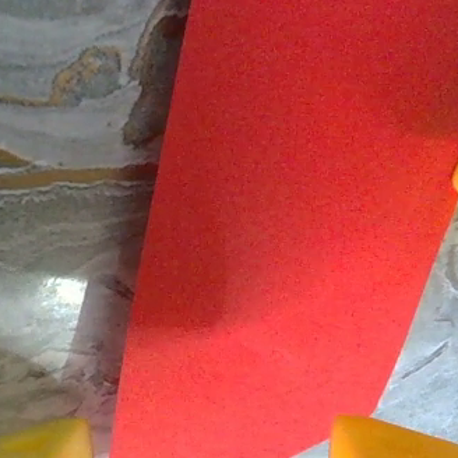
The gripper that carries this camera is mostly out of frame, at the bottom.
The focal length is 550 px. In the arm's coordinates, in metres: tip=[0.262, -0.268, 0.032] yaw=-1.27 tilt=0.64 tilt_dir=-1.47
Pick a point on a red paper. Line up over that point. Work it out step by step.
Red paper: pixel (359, 34)
Where the gripper would land: (154, 385)
Error right in the picture ≈ 0.042 m
Error up in the picture ≈ 0.059 m
Picture right, in the arm's axes = (cos(yaw), sin(yaw)) = (cos(-1.27), sin(-1.27)) = (0.296, -0.955)
Picture up, in the arm's axes = (-sin(yaw), cos(yaw)) = (0.955, 0.296)
Move = error right × picture right + error up × picture up = 0.042 × (0.296, -0.955) + 0.059 × (0.955, 0.296) = (0.069, -0.023) m
New position = tip + move = (0.262, -0.268) + (0.069, -0.023) = (0.331, -0.291) m
Distance to move = √(0.069² + (-0.023)²) = 0.073 m
Lined up before the move (within 0.02 m)? 0.073 ≥ 0.02, so no
